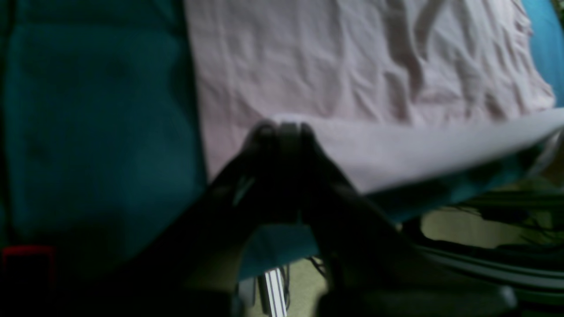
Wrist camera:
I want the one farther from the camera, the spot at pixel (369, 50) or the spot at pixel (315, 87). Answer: The more distant is the spot at pixel (369, 50).
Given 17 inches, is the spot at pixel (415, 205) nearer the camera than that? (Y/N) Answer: Y
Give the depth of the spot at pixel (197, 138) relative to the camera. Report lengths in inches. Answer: About 6.9 inches.
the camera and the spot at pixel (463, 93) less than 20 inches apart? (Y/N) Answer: Y
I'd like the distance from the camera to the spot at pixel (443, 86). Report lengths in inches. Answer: I'd estimate 11.8 inches.
